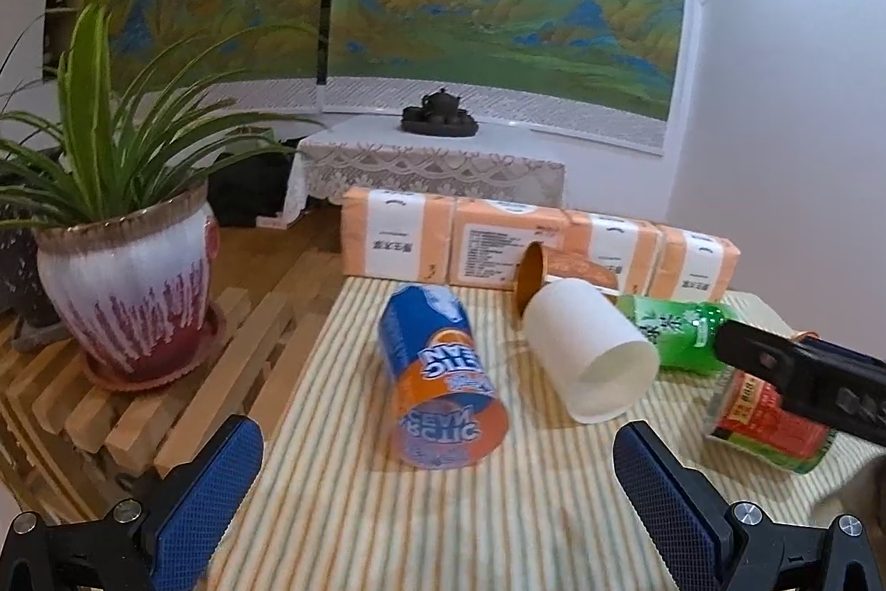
Where, right or left, would the potted plant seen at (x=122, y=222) be in a top-bottom flipped copy of the picture? Answer in JSON.
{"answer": "left"}

Sweeping across the image from its left edge, which of the white paper cup or the potted plant would the gripper draw level with first? Answer in JSON.
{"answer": "the potted plant"}

To slide the white paper cup toward the centre of the photo, which side of it should you push on, right or left? Answer in JSON.
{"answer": "right"}

